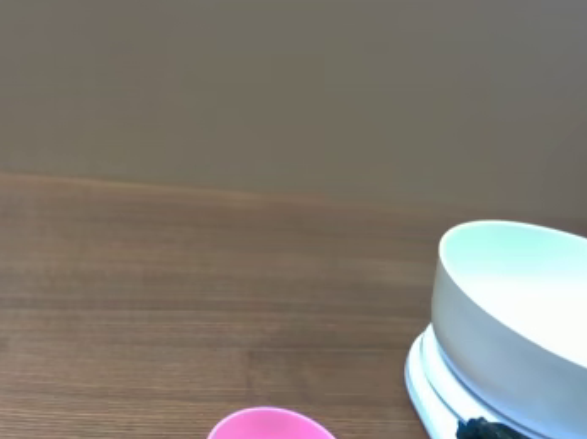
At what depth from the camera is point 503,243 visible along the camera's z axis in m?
0.402

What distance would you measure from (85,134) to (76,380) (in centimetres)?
32.1

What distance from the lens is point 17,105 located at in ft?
1.746

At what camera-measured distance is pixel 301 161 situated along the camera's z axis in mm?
630

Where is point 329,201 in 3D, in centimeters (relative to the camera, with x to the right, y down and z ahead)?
(3.8, -2.0, 64.8)

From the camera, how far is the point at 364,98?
2.004 feet

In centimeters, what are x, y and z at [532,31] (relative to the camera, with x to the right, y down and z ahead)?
(24.2, -19.4, 61.4)

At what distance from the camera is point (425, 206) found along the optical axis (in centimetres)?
68.8

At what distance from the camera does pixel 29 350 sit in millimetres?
331

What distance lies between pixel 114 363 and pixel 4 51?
0.349 metres

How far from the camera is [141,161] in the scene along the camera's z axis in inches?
23.18

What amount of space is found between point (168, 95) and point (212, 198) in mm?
117

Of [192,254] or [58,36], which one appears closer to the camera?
[192,254]

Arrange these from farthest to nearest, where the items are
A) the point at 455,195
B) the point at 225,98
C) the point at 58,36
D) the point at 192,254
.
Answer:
the point at 455,195 > the point at 225,98 > the point at 58,36 > the point at 192,254

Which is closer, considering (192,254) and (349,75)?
(192,254)

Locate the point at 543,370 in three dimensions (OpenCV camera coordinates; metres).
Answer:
(0.118, 0.073, 0.276)

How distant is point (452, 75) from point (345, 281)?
10.66 inches

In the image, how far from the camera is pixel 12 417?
0.924 feet

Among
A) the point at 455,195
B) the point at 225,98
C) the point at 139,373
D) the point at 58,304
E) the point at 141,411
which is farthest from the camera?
the point at 455,195

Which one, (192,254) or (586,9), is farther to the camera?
(586,9)

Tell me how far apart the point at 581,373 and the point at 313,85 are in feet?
1.323

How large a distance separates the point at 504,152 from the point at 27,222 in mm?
531

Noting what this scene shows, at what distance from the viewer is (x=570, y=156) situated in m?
0.702
